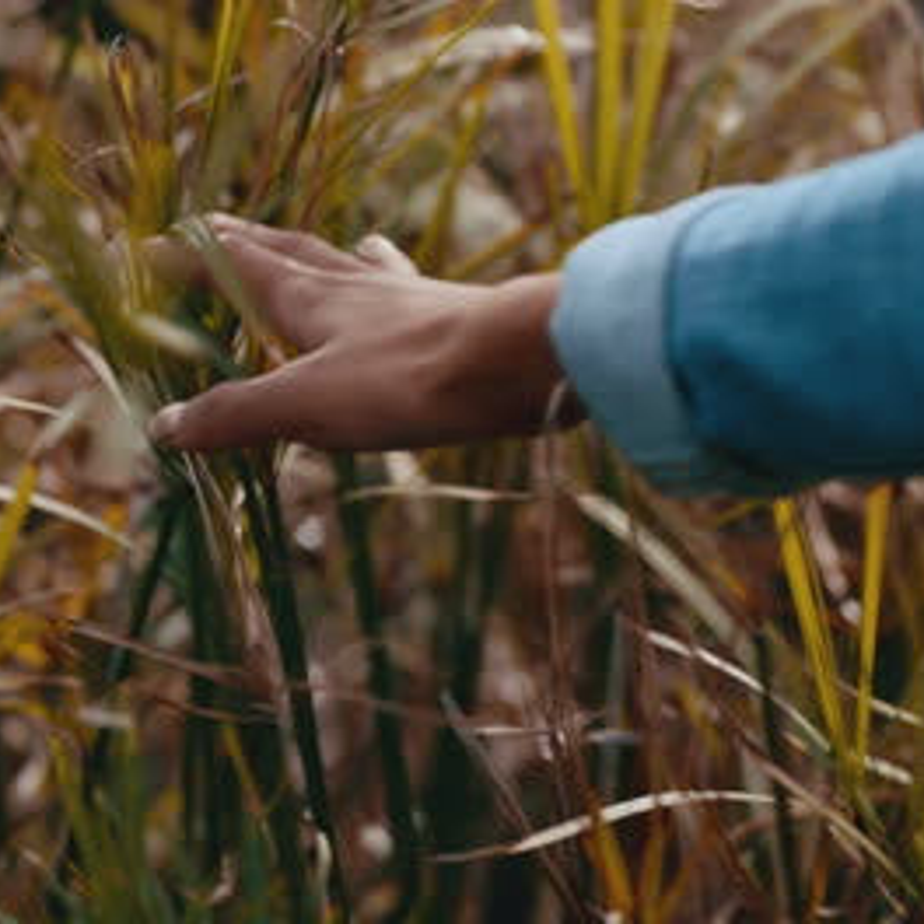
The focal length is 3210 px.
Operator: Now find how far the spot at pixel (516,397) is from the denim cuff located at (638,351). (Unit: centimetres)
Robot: 11.3cm
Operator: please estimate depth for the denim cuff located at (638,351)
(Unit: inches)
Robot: 52.3in
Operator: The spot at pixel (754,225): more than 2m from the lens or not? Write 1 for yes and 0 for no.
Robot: 0
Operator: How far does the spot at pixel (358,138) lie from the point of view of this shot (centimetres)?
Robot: 167.1cm
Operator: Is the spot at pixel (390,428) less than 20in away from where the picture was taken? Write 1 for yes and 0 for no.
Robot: 0
